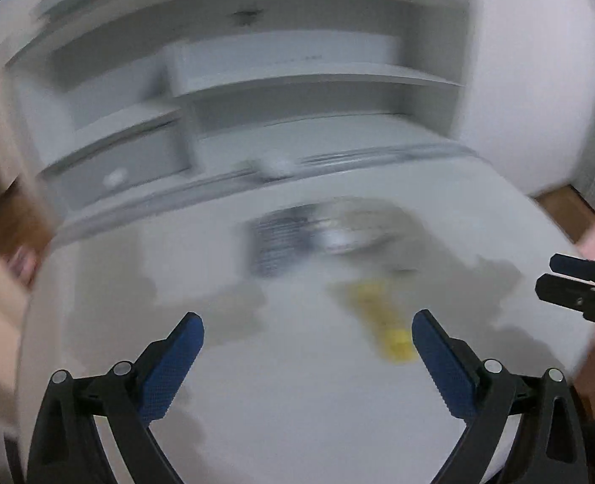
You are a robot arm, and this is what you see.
The spot at pixel 348,243 lies at roughly 253 millimetres from the camera.
Seen from the camera, the spot at pixel 219,352 lies at a depth of 181 millimetres.
The depth of the spot at pixel 261,287 is 221 millimetres.
The camera depth at the spot at pixel 238,80 is 283 millimetres.
From the spot at pixel 261,287 to the spot at pixel 219,352 it is 67 millimetres.
Of the spot at pixel 273,64 and the spot at pixel 231,455, the one farther from the camera is the spot at pixel 273,64.
Going straight from the spot at pixel 138,105 to the spot at pixel 348,243 covers 404 millimetres.
The depth of the spot at pixel 138,105 is 333 millimetres.
